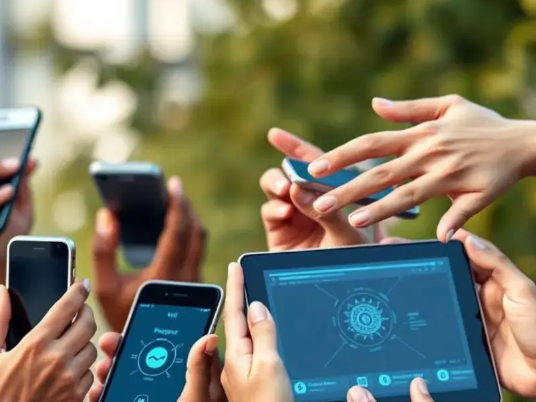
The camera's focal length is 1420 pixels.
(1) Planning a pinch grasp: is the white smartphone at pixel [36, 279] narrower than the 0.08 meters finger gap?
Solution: Yes.
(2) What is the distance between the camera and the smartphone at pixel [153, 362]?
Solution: 1.25 meters.
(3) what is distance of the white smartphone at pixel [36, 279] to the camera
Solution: 1.24 meters.
